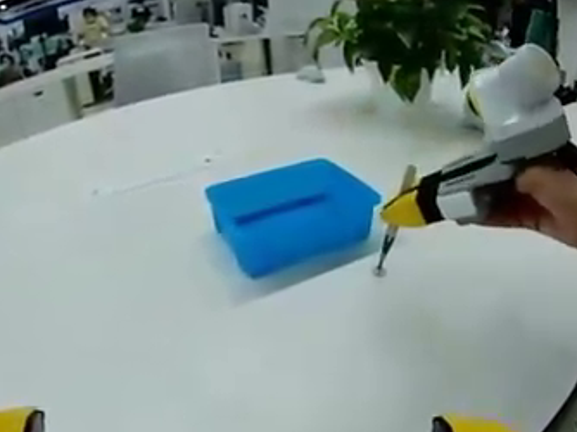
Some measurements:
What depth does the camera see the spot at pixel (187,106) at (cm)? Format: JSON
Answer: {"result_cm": 91}
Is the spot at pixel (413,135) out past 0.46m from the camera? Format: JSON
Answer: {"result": true}
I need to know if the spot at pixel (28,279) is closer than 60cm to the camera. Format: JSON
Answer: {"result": true}
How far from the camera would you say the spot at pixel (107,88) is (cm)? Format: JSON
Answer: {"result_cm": 327}
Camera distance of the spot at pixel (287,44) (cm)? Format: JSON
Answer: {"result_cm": 284}
